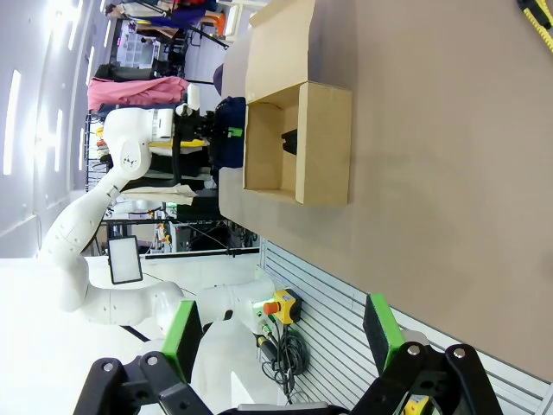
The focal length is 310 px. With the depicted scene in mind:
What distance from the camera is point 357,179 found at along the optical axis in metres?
0.464

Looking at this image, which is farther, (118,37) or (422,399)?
(118,37)

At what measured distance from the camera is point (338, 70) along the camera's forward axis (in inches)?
19.10

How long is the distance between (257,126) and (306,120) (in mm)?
230

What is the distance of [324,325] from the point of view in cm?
77.6

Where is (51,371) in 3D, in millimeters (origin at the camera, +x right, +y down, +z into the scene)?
(-1234, 862, 1236)

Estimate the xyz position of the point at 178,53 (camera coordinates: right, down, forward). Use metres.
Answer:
(-2.242, -3.644, 6.247)

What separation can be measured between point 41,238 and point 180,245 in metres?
2.267

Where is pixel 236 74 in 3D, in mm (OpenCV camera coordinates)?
(-127, -433, 908)

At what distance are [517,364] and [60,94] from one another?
580.4 centimetres

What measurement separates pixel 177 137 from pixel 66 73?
5.299 m

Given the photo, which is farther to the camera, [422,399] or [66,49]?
[66,49]

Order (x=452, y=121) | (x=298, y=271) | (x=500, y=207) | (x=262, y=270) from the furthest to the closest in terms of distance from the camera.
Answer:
(x=262, y=270), (x=298, y=271), (x=452, y=121), (x=500, y=207)

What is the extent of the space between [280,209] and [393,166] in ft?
1.100

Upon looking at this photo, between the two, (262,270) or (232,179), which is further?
(262,270)

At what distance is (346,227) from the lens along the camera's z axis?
0.489m

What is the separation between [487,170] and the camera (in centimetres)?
27.3

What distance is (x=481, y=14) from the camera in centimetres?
24.1

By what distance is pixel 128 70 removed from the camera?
71.50 inches

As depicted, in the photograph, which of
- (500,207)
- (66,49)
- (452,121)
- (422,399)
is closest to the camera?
(500,207)

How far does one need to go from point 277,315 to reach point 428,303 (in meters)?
0.600

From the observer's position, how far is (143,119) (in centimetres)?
67.5

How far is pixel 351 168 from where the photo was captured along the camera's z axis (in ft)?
1.551
